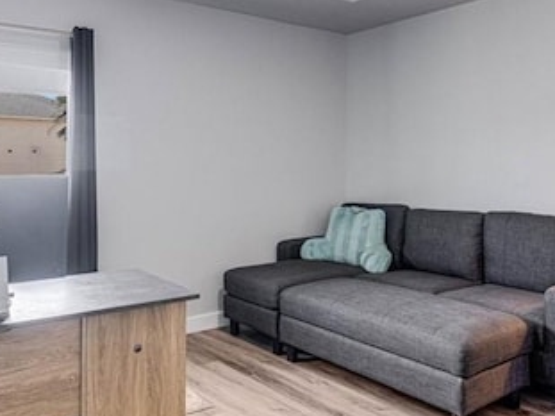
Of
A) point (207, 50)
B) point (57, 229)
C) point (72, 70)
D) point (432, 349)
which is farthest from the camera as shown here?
point (207, 50)

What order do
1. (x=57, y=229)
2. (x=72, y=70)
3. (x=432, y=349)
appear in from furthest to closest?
(x=72, y=70) > (x=432, y=349) > (x=57, y=229)

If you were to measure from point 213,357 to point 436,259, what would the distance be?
67.5 inches

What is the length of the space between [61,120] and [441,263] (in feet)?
9.18

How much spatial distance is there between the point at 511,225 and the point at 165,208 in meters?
2.38

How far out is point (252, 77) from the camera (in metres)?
4.43

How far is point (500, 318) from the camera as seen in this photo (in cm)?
291

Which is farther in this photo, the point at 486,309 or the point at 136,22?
the point at 136,22

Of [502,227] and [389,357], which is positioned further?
[502,227]

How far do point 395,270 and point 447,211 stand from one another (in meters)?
0.58

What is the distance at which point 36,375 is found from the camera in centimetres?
188

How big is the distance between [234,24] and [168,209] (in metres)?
1.58

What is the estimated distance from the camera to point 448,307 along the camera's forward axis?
120 inches

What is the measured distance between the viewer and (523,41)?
3.84 m

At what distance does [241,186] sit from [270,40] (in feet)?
4.13

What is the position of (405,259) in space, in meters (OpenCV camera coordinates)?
(0.96, 0.38, 4.23)

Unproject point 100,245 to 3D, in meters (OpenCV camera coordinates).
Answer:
(-1.21, 0.25, 3.68)

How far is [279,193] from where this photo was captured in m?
4.67

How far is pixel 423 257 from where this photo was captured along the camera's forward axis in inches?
161

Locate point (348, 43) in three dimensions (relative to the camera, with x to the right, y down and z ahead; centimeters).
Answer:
(65, -153, 506)

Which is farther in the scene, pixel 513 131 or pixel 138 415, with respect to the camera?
pixel 513 131

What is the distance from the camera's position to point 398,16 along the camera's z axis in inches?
176

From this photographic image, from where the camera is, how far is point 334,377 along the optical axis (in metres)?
3.40
